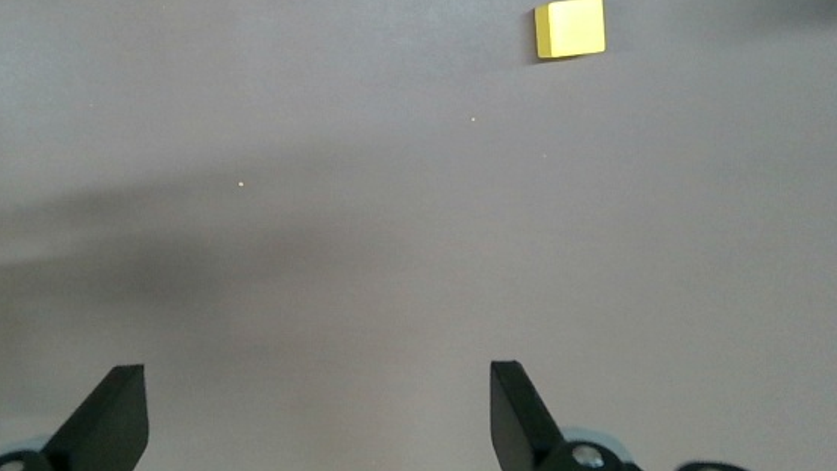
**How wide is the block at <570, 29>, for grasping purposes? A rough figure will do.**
Best guess: 6 centimeters.

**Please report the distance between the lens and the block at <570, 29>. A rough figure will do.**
Maybe 53 centimeters.

